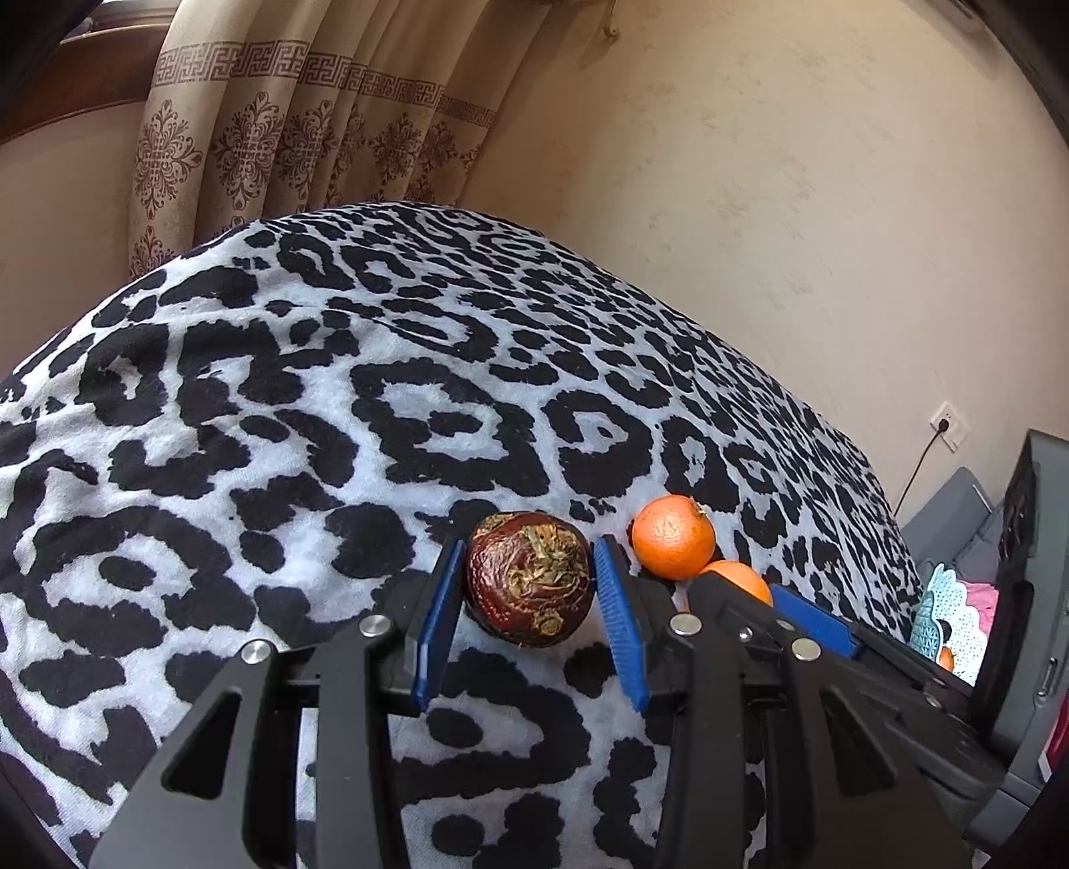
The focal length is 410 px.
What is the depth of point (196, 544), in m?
0.100
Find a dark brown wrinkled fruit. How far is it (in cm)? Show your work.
Position in the image: (528, 586)
Endpoints: (466, 579), (590, 579)
Size in the image = 590 - 466 = 124 px
Real size ~ 3.3 cm
Distance = focal length * real size / size in the image = 410 * 3.3 / 124 = 10.9 cm
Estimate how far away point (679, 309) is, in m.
0.936
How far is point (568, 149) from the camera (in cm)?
82.5
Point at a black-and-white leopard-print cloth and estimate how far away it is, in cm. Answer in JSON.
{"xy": [261, 436], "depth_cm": 13.8}
